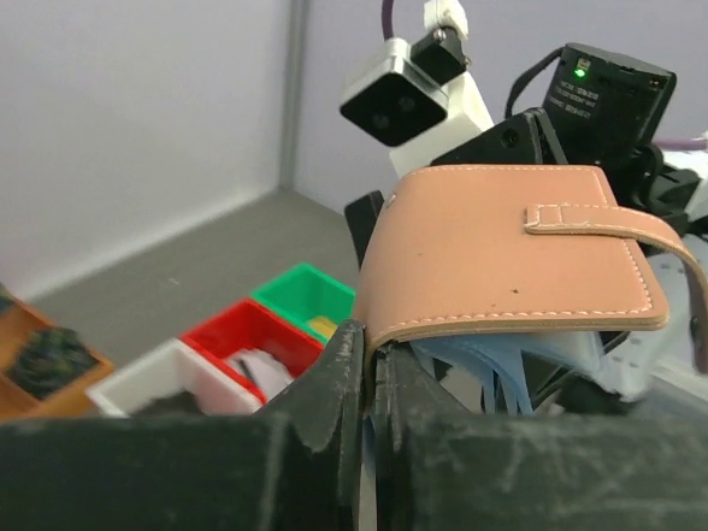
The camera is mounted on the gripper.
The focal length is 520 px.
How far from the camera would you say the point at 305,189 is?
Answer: About 119.3 centimeters
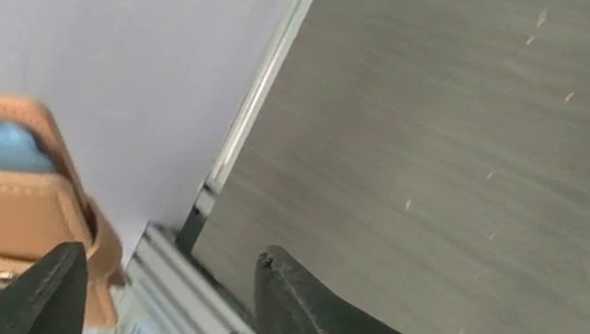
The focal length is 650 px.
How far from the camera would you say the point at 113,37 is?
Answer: About 66.7 centimeters
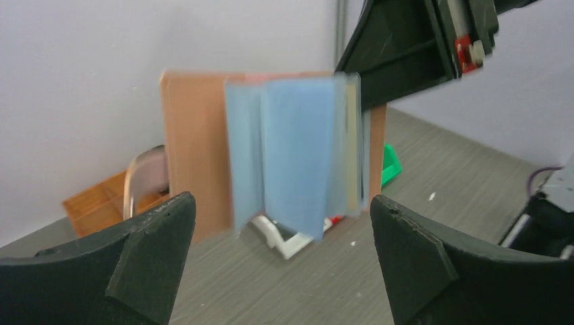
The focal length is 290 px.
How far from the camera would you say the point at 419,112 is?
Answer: About 94.0 centimeters
